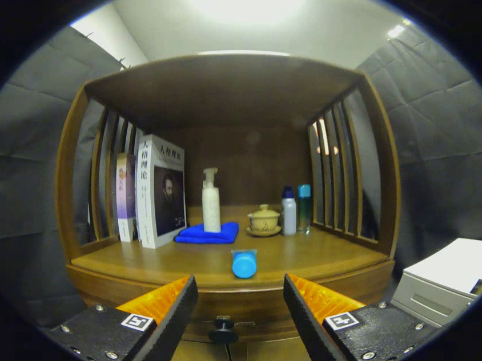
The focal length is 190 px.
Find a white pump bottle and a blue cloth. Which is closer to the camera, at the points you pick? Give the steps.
White pump bottle: at (209, 191), depth: about 51.0 cm
Blue cloth: at (192, 235), depth: about 45.9 cm
Depths: 45.9 < 51.0
Closer: blue cloth
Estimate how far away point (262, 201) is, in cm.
62.5
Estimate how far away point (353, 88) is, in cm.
31.2
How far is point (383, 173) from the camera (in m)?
0.258
